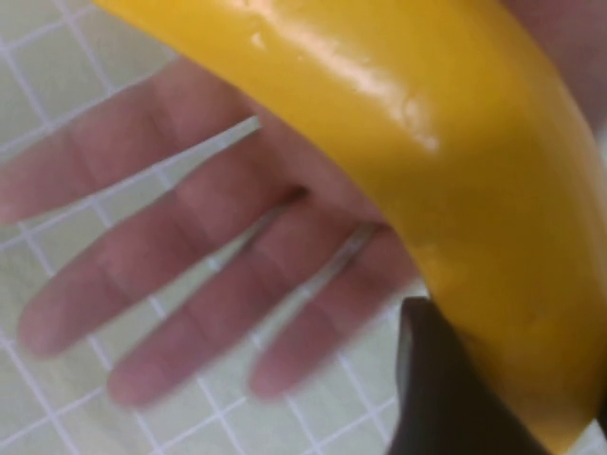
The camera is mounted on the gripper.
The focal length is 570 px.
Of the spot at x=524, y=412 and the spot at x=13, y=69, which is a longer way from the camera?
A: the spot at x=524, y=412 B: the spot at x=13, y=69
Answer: B
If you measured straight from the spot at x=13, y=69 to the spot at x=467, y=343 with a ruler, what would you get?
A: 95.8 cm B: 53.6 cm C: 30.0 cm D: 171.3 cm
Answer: C
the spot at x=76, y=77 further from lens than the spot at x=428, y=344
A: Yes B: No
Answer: A
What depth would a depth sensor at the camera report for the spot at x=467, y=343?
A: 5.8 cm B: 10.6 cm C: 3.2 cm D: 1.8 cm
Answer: B
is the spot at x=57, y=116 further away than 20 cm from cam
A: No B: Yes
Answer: B
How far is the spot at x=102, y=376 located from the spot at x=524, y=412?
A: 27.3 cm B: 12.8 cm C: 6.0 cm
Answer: A
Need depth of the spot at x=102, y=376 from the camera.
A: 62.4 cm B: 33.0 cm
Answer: B
